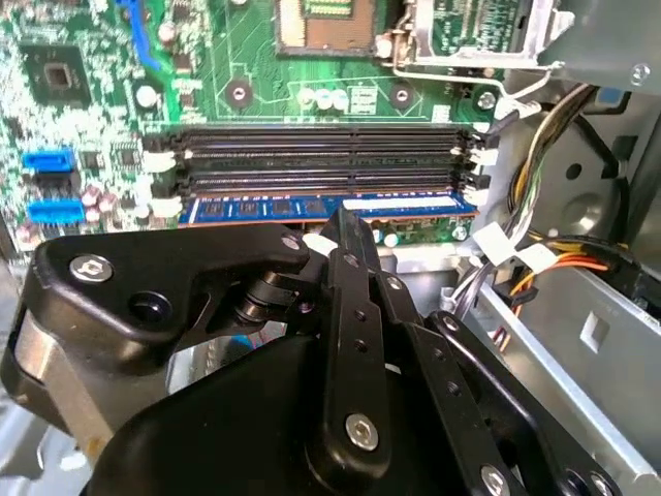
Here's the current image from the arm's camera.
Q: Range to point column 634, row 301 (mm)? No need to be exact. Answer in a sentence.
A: From where the picture was taken, point column 634, row 301 is about 191mm away.
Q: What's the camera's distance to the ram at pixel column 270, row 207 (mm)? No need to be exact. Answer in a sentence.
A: Seen from the camera, the ram at pixel column 270, row 207 lies at a depth of 186mm.
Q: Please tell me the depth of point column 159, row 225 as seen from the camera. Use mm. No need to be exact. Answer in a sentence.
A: As far as I can tell, point column 159, row 225 is 201mm from the camera.
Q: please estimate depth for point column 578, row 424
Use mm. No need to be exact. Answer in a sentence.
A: From where the picture was taken, point column 578, row 424 is about 159mm away.
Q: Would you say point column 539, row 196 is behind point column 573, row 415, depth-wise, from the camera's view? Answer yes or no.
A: Yes.
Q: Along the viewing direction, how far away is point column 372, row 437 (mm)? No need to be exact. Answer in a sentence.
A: The camera is separated from point column 372, row 437 by 63mm.
